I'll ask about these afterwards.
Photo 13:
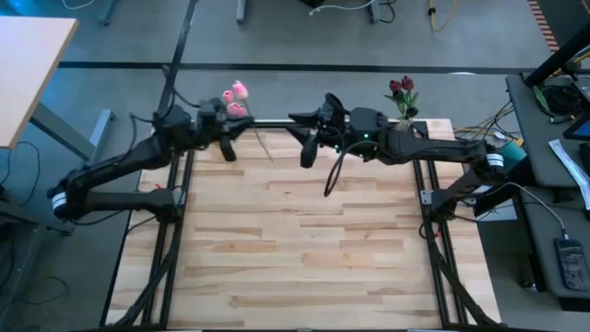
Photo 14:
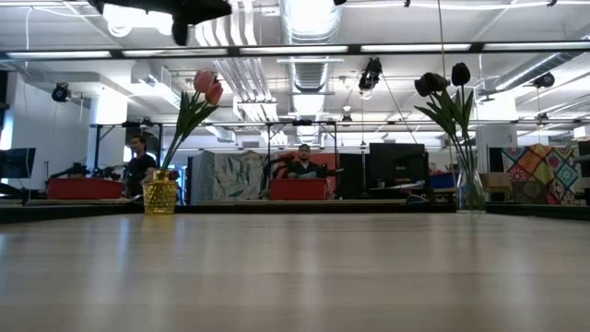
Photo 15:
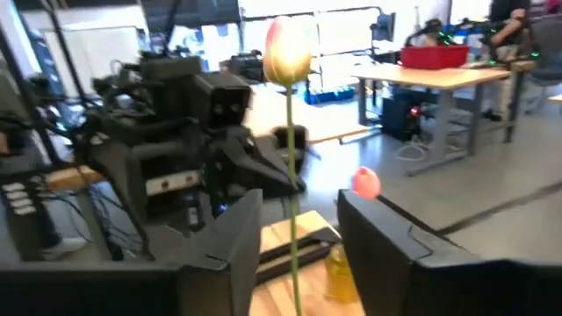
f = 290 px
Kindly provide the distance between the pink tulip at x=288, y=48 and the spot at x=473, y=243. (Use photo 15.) 2.08 m
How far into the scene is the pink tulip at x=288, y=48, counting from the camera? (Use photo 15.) 0.19 m
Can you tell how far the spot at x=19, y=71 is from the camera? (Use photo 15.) 1.26 m
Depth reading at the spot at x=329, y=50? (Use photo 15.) 4.62 m
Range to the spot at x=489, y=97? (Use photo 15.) 3.16 m
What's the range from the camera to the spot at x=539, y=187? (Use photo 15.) 2.23 m
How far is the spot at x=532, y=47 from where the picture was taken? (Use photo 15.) 2.87 m
